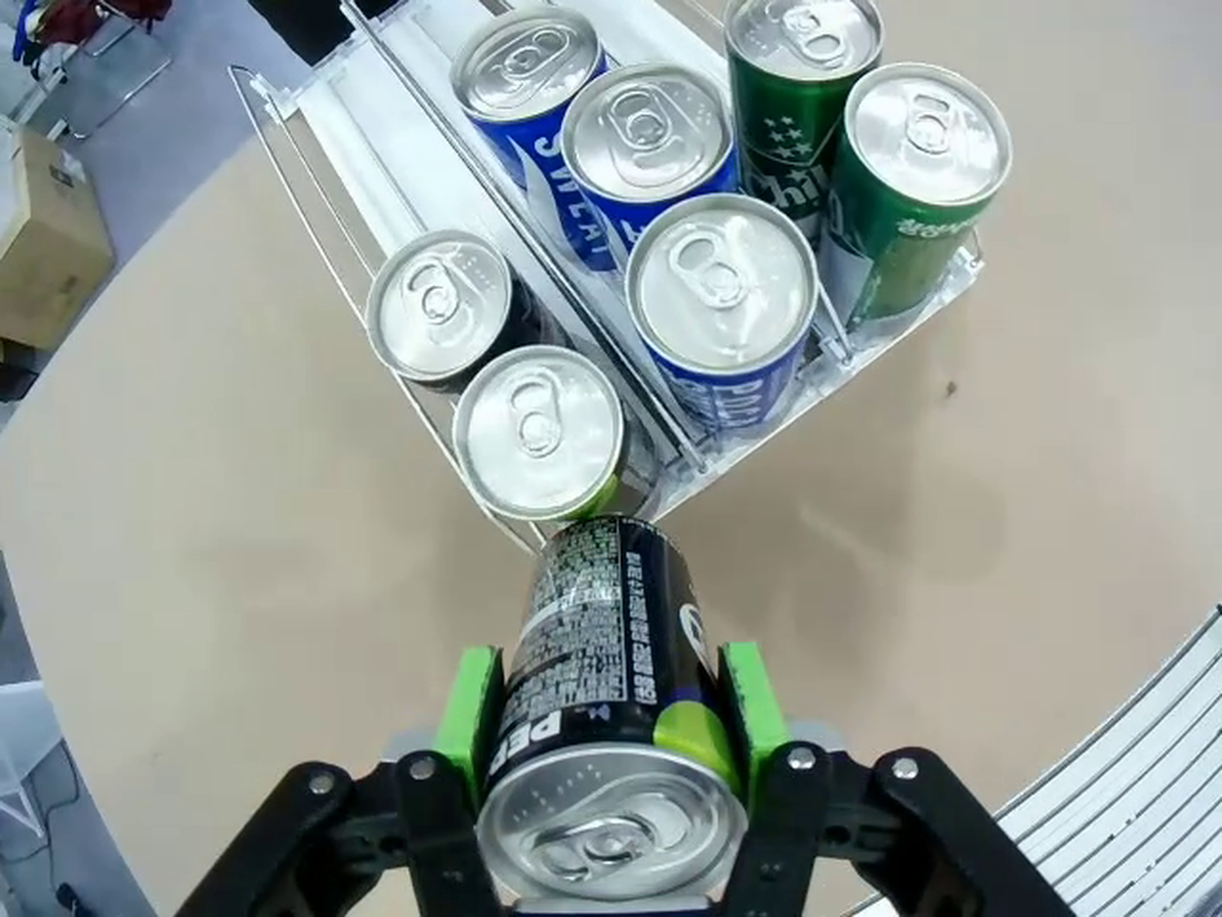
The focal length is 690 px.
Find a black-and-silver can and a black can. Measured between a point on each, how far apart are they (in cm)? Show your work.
Black-and-silver can: pixel (548, 444), depth ≈ 20.0 cm
Black can: pixel (451, 306), depth ≈ 21.0 cm
Offset in the image plane ≈ 5.5 cm
Depth offset = 21.0 − 20.0 = 1.0 cm
Total distance = √(offset in the image plane² + depth offset²) = √(5.5² + 1.0²) = 5.6 cm
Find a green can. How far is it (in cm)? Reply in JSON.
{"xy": [927, 151], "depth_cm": 17.2}
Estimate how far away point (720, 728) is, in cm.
12.2
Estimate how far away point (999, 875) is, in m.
0.073
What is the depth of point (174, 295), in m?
0.394
